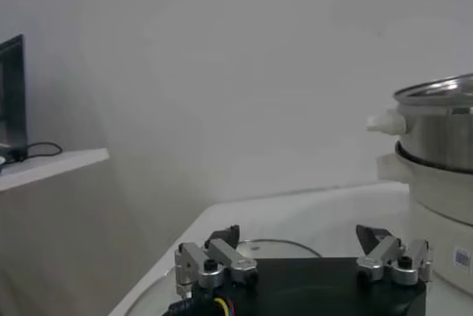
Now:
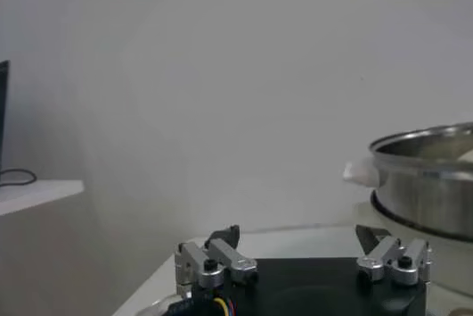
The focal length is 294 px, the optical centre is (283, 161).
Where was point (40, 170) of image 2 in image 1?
[64, 142]
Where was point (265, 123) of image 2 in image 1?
[280, 85]
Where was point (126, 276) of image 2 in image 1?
[154, 242]
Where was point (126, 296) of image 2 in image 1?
[155, 261]
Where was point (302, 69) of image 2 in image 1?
[316, 25]
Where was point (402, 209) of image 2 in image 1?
[429, 152]
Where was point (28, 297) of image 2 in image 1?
[66, 265]
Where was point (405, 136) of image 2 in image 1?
[431, 85]
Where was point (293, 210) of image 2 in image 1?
[312, 172]
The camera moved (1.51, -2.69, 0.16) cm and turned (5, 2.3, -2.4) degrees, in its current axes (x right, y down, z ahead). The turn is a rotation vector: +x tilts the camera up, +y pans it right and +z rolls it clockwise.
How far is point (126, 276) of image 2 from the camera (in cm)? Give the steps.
Same point in image 1: (154, 242)
Lens distortion: small
Without the rotation = (154, 242) rotated by (-5, -2.3, 2.4) degrees = (132, 266)
Disparity in y = 266 - 276 = -10 px
Pixels from centre = 266 - 161 = 105 px
Depth = (focal length * move down - pixels from centre * move ahead) / disparity = (294 * (-2.69) - 105 * 0.16) / (-10) = (-790.86 - 16.8) / (-10) = -807.66 / (-10) = 80.8 cm
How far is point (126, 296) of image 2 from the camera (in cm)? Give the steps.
Same point in image 1: (155, 261)
Lens distortion: small
Without the rotation = (155, 261) rotated by (-5, -2.3, 2.4) degrees = (131, 287)
Disparity in y = 287 - 296 = -9 px, too small to triangulate
Estimated depth ≈ 82.4 cm
